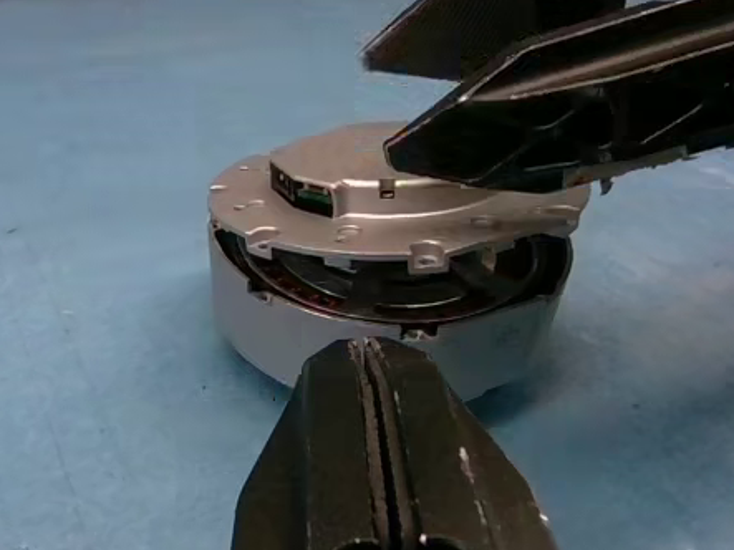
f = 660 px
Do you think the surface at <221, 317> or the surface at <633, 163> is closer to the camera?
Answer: the surface at <633, 163>
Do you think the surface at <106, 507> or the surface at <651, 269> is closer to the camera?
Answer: the surface at <106, 507>
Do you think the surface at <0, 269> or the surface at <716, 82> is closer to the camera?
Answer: the surface at <716, 82>
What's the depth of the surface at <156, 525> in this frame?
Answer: 5.6 in
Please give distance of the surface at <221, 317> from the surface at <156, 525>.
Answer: 2.0 in
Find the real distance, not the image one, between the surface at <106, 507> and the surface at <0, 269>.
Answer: 4.0 in
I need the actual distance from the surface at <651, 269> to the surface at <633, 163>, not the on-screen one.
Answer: 5.8 in
